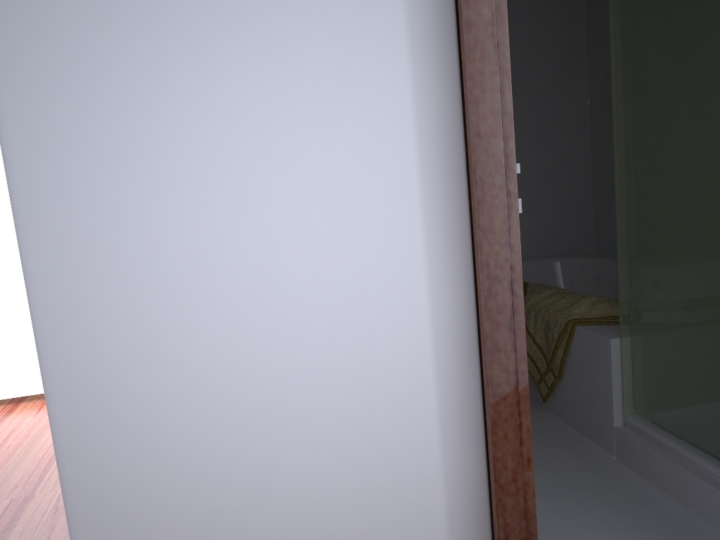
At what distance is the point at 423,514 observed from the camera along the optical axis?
1165 mm

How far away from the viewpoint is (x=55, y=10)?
935 mm

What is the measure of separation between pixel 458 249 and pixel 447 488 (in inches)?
17.7

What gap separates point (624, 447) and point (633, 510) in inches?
12.2

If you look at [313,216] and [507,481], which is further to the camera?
[507,481]

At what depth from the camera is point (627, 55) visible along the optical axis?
202 centimetres

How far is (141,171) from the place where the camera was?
0.99m

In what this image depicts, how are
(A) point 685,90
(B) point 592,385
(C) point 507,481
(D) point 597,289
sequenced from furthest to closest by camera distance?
(D) point 597,289, (B) point 592,385, (A) point 685,90, (C) point 507,481

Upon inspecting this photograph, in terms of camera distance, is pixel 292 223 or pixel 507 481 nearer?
pixel 292 223

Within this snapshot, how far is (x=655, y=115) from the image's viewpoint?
1.92 metres

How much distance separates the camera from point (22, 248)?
969 mm

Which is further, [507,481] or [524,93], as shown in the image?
[524,93]

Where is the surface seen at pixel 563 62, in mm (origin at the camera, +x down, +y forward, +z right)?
(-1301, 3905, 1275)

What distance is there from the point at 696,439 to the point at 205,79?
70.4 inches

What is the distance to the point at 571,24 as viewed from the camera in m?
3.89

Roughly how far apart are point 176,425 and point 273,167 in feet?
1.52

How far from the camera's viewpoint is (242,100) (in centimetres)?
101

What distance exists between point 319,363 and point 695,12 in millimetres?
1464

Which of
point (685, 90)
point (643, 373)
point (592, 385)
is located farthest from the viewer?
point (592, 385)

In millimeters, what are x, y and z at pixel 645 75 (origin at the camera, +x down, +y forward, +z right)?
(-608, 1948, 891)

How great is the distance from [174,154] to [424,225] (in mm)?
435

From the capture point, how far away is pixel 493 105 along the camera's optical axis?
40.9 inches

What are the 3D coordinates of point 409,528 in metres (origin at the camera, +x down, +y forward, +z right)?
(0.48, 1.16, 0.09)
